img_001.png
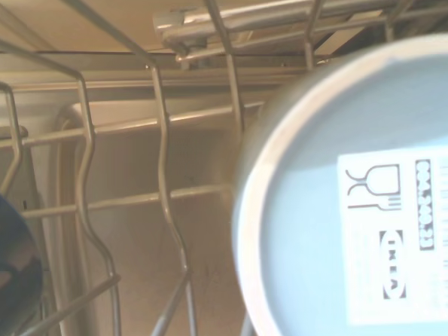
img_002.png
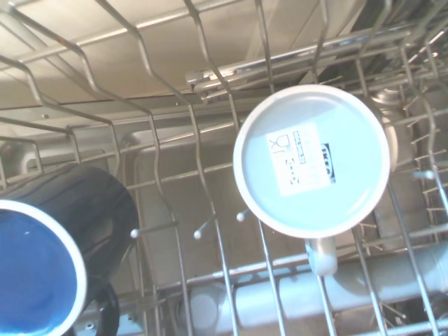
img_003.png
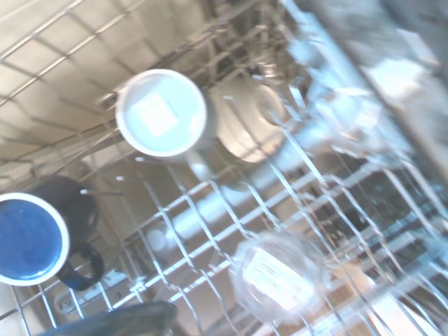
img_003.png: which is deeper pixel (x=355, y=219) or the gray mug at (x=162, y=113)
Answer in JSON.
{"estimate": "pixel (x=355, y=219)"}
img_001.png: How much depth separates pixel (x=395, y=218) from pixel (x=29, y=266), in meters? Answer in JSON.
{"estimate_m": 0.091}
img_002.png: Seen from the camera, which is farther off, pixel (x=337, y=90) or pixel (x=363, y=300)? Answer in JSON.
{"estimate": "pixel (x=363, y=300)"}
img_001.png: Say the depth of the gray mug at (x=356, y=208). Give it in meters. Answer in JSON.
{"estimate_m": 0.086}
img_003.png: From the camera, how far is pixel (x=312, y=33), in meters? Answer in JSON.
{"estimate_m": 0.261}
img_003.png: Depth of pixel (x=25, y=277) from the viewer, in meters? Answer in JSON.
{"estimate_m": 0.369}
